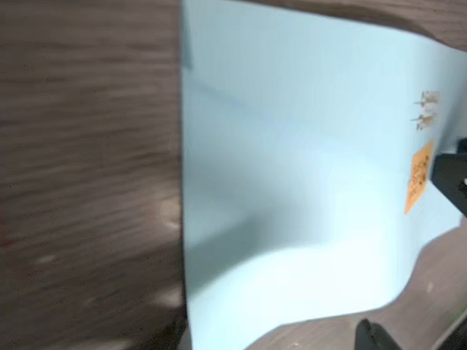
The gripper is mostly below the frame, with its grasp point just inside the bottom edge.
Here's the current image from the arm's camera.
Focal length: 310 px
Q: lateral offset of the light blue envelope from the end effector's fingertips. Measure in millimetres. Roughly is fine. Leave out the unit. Count right as positive.
13
Along the approach direction, how far must the gripper still advance to reach the light blue envelope in millimetres? Roughly is fine. Leave out the unit.
29
